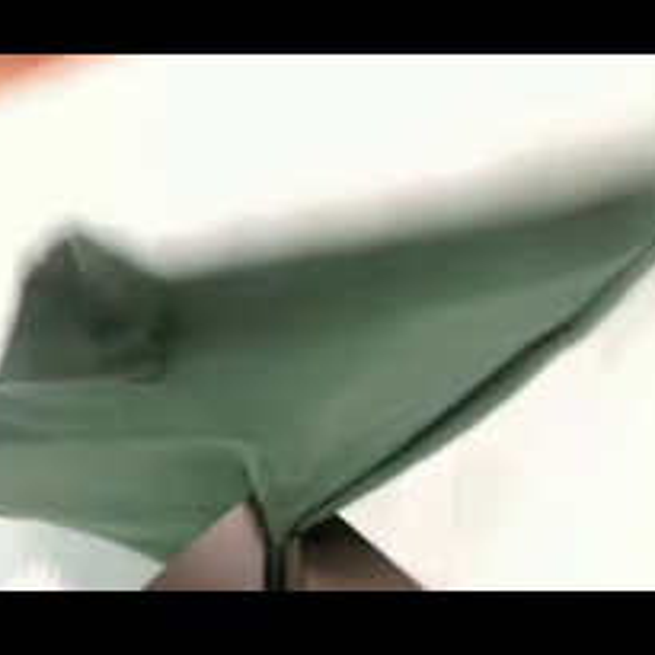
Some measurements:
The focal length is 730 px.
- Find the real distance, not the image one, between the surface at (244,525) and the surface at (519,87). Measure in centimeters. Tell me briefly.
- About 37.5 centimetres.
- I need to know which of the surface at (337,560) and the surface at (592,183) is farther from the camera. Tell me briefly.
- The surface at (592,183).
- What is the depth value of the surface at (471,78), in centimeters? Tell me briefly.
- It's roughly 47.4 centimetres from the lens.
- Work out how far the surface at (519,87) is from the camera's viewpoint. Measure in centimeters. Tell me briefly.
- Approximately 45.7 centimetres.
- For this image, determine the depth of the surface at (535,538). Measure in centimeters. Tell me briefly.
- Estimated at 43.7 centimetres.
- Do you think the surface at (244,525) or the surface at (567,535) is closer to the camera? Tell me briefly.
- Going with the surface at (244,525).
